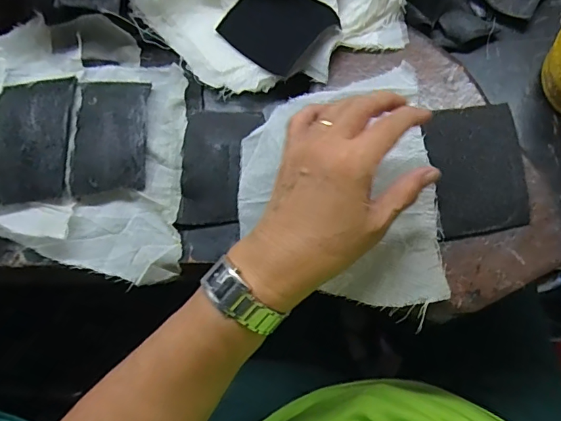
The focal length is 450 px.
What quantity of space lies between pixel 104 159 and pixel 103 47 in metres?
0.139

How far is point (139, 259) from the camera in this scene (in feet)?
1.321

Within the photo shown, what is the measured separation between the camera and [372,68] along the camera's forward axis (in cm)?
39.2

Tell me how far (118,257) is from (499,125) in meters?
0.337

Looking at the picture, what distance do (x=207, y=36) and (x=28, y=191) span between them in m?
0.205

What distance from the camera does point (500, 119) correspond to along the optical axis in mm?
345

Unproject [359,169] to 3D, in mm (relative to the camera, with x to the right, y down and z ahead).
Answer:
(48, -25, 264)

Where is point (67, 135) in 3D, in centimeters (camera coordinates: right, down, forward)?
(-17.8, -6.5, 42.2)

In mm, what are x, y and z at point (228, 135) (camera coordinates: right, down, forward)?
(-43, -66, 405)

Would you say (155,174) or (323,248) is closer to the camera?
(323,248)

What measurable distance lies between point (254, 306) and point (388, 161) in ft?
0.538

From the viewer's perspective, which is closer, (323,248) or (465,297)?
(323,248)

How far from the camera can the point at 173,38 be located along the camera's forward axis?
444 millimetres

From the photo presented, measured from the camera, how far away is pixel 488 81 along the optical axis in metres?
0.388

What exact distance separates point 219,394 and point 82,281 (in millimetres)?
535

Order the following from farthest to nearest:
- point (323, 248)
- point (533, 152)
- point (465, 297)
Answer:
point (533, 152), point (465, 297), point (323, 248)

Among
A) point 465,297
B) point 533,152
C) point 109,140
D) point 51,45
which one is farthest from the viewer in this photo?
point 51,45

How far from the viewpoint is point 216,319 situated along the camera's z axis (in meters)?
0.278

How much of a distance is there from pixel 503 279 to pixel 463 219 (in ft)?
0.176

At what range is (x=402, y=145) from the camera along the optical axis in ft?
1.180

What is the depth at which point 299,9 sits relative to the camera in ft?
1.321

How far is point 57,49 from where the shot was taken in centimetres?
47.6

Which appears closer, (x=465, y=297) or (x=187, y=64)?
(x=465, y=297)
